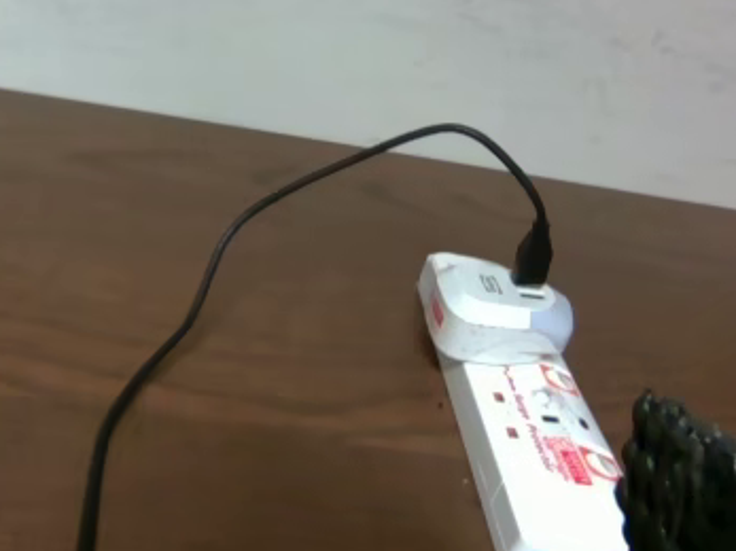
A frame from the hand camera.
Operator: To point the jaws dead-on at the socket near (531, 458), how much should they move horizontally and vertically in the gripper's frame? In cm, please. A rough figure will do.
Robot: right: 11, then down: 14
